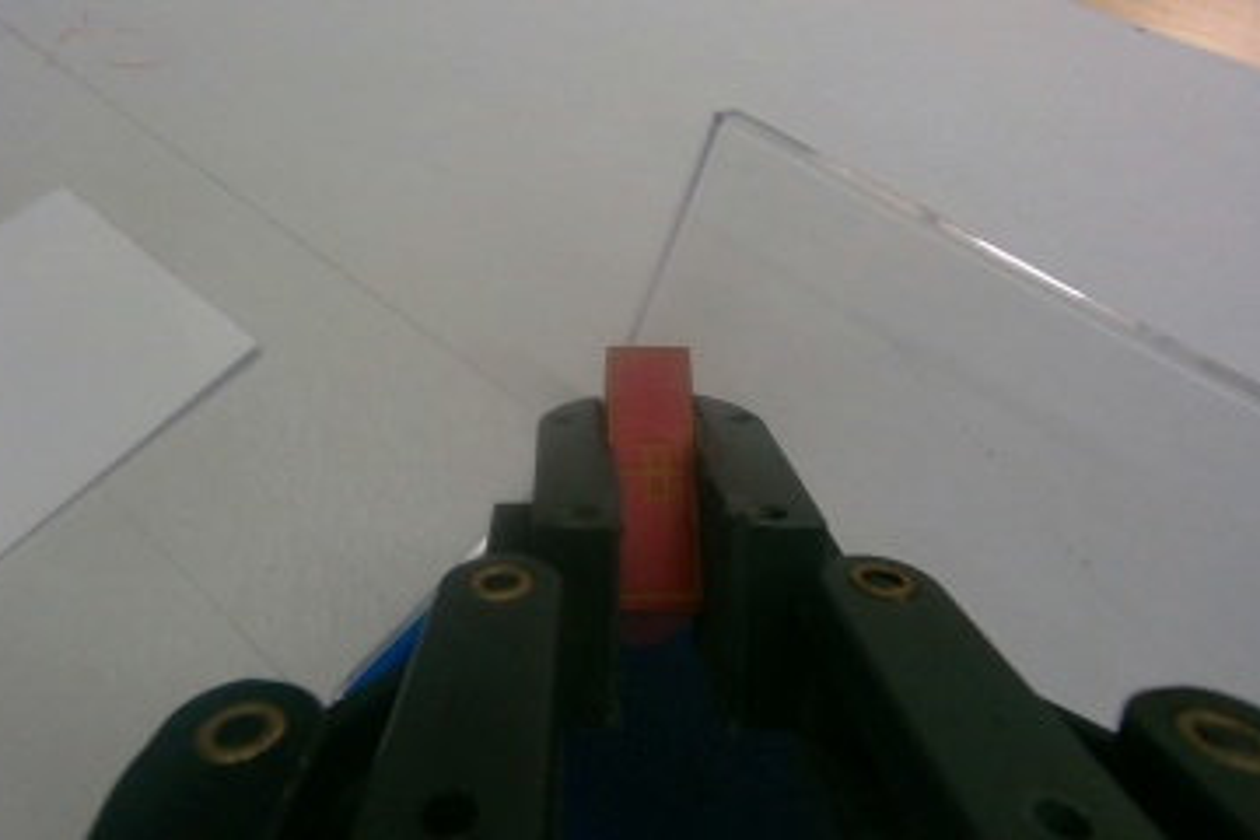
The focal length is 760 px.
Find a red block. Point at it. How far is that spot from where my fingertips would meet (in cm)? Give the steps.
Where the fingertips would meet: pixel (636, 463), depth ~ 11.2 cm
Red block: pixel (652, 481), depth ~ 9.4 cm
Ahead = object depth - fingertip depth = 9.4 - 11.2 = -1.8 cm
Right of the fingertips ~ 0.1 cm
Down from the fingertips ~ 0.1 cm
Total distance = sqrt(ahead**2 + right**2 + down**2) = sqrt((-1.8)**2 + 0.1**2 + 0.1**2) = 1.8 cm
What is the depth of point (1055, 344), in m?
0.224
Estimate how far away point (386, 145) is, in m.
0.268
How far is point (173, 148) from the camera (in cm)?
26.6
